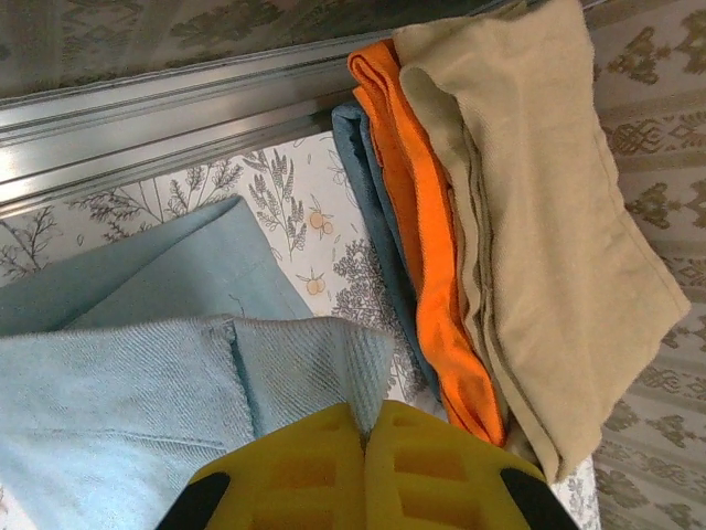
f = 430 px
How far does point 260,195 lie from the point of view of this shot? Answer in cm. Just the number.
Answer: 28.1
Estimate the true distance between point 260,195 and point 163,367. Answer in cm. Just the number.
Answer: 14.6
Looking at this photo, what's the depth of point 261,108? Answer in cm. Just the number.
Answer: 31.5
